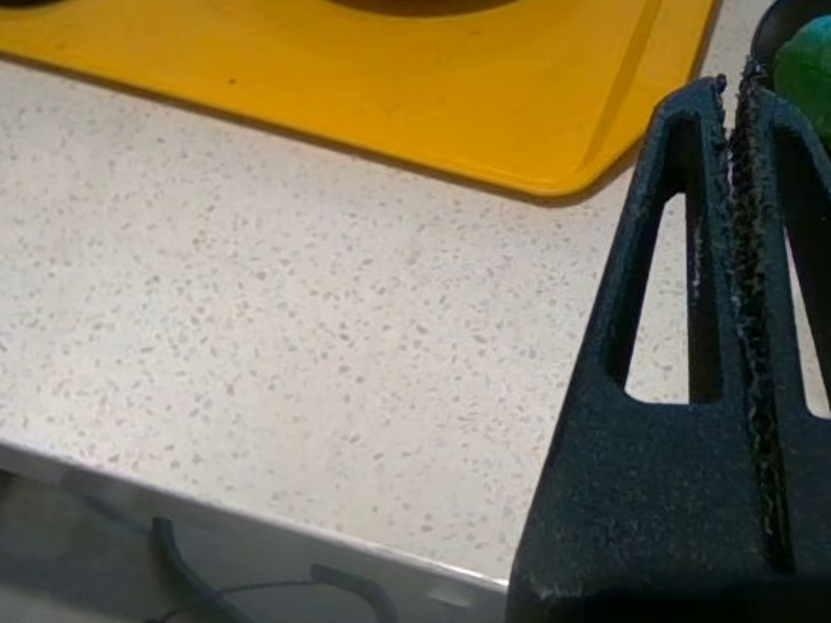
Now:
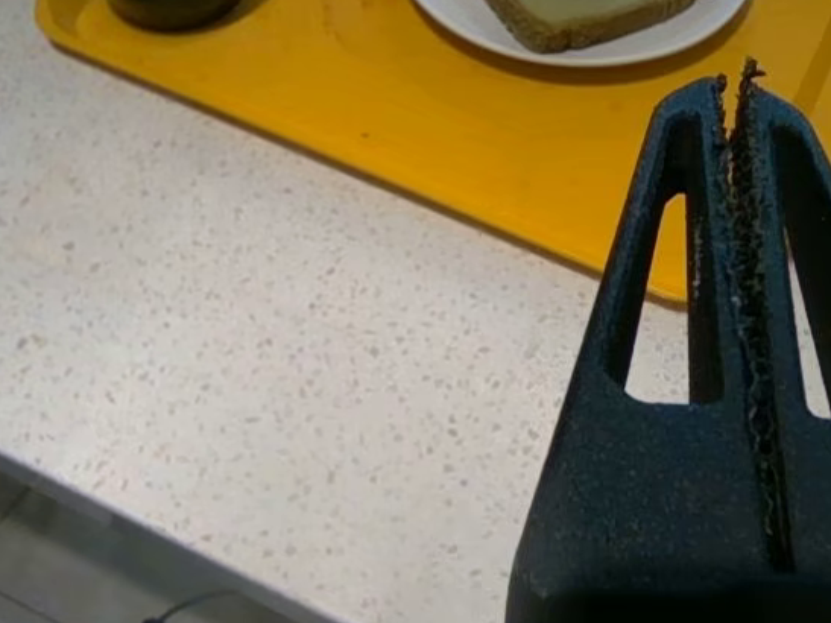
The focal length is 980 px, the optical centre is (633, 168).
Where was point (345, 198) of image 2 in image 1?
[218, 141]
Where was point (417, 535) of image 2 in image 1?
[318, 431]
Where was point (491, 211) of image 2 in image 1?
[362, 136]
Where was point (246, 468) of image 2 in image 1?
[146, 394]
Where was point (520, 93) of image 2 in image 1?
[380, 28]
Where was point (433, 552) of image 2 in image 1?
[336, 444]
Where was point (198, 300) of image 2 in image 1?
[80, 248]
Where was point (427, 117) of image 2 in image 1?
[292, 59]
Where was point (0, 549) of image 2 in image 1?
out of view
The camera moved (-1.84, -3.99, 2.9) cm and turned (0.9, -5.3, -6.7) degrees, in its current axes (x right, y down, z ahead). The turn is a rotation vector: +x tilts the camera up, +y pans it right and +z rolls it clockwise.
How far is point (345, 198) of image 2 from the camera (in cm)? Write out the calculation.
Match in image 1: (218, 141)
Lens distortion: small
Corrected for the turn = (218, 141) rotated by (-0.9, 5.3, 6.7) degrees = (326, 116)
Disparity in y = 116 - 198 = -82 px
Pixels from centre = 116 - 168 = -52 px
Depth = (focal length × move down - pixels from centre × move ahead) / disparity = (980 × (-3.99) - (-52) × 2.9) / (-82) = (-3910.2 - (-150.8)) / (-82) = -3759.4 / (-82) = 45.8 cm
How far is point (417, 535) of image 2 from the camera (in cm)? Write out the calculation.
Match in image 1: (318, 431)
Lens distortion: small
Corrected for the turn = (318, 431) rotated by (-0.9, 5.3, 6.7) degrees = (386, 408)
Disparity in y = 408 - 535 = -127 px
Pixels from centre = 408 - 168 = 240 px
Depth = (focal length × move down - pixels from centre × move ahead) / disparity = (980 × (-3.99) - 240 × 2.9) / (-127) = (-3910.2 - 696) / (-127) = -4606.2 / (-127) = 36.3 cm
